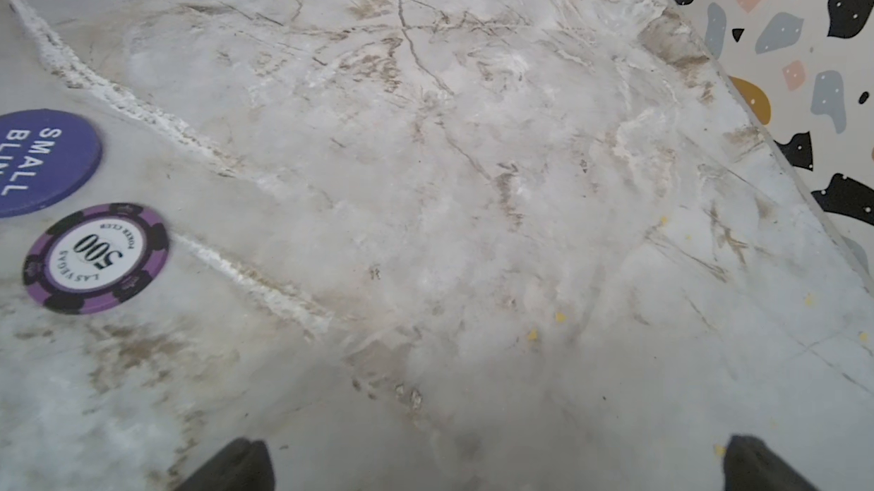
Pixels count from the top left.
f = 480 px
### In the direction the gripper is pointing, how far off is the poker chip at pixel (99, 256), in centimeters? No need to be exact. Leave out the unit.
7

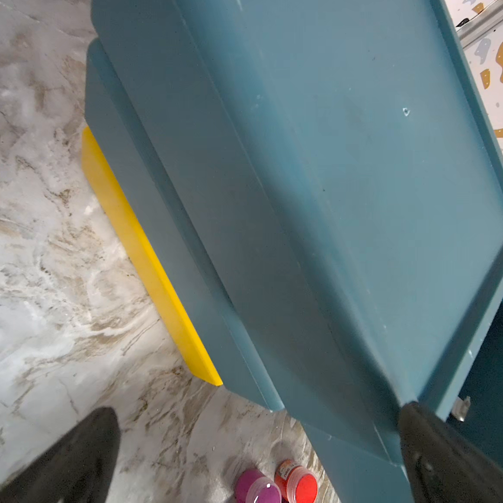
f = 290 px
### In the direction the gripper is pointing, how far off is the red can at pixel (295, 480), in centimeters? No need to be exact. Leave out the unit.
10

